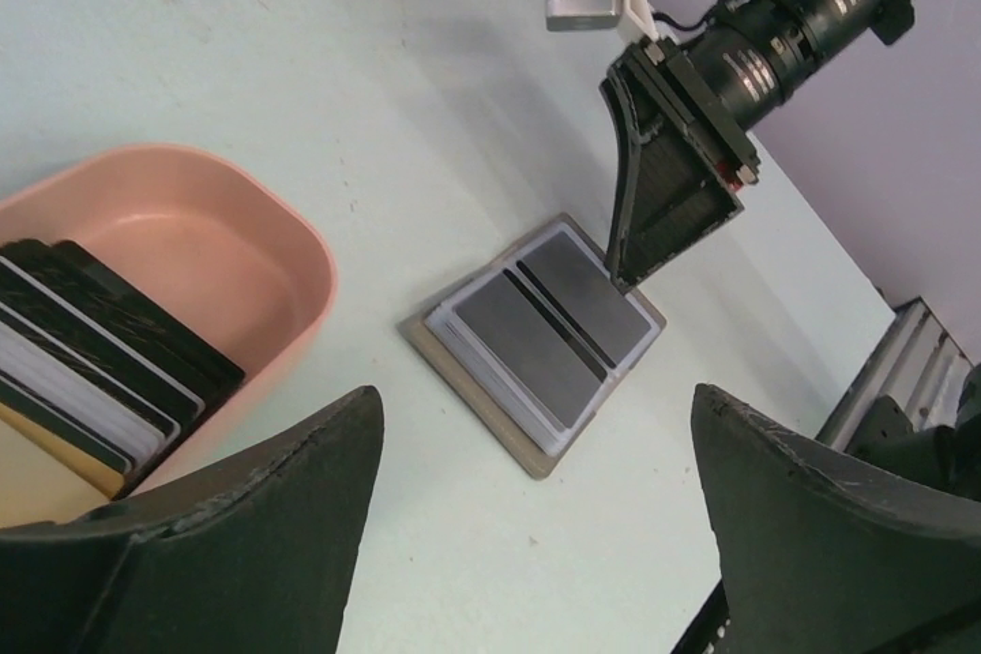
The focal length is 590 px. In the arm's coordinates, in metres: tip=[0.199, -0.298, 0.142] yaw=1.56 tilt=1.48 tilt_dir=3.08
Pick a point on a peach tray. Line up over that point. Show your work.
Peach tray: pixel (160, 207)
Where the gripper would land: (374, 523)
Offset right in the image ≈ -0.116 m
Offset up in the image ≈ 0.114 m
Image right, in the arm's axes = (cos(yaw), sin(yaw)) = (cos(1.56), sin(1.56)) = (0.011, 1.000)
Image up, in the arm's axes = (-sin(yaw), cos(yaw)) = (-1.000, 0.011)
Move = offset right × image right + offset up × image up = -0.116 × (0.011, 1.000) + 0.114 × (-1.000, 0.011) = (-0.115, -0.115) m
New position = tip + move = (0.199, -0.298) + (-0.115, -0.115) = (0.084, -0.413) m
Distance to move = √((-0.115)² + (-0.115)²) = 0.163 m
Lined up before the move (within 0.02 m)? 0.163 ≥ 0.02, so no
